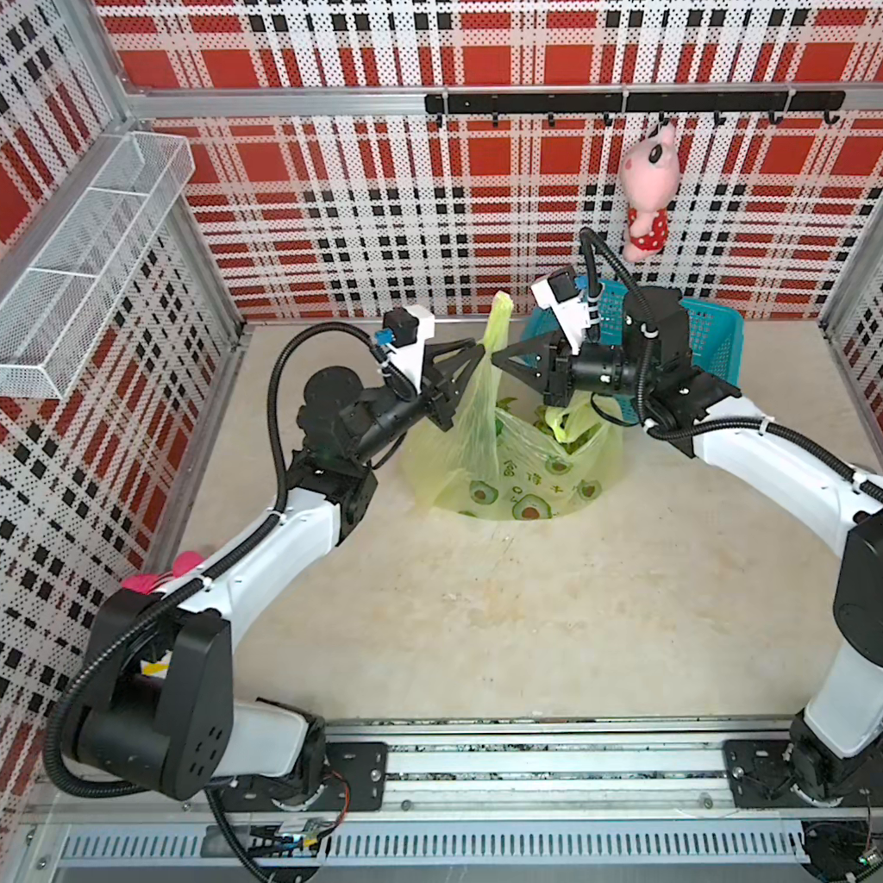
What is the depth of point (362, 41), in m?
0.863
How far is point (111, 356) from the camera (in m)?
0.906
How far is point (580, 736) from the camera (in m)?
0.785
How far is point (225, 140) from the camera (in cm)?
97.8
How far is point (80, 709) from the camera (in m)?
0.431
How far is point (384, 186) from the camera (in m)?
1.060
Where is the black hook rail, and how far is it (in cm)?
(550, 103), 89.7 cm
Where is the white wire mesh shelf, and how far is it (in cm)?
(44, 330), 71.2 cm
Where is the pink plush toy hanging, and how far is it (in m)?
(650, 162), 0.920 m
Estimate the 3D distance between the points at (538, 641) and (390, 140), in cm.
77.6
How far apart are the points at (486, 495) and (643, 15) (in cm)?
68.4
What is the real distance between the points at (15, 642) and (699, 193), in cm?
113.8
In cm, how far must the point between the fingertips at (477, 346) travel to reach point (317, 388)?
21.1
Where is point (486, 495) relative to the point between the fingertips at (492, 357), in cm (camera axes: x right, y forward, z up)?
-1.1, 12.7, -18.9
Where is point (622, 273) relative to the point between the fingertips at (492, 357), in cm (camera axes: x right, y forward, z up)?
12.3, -18.1, 7.0
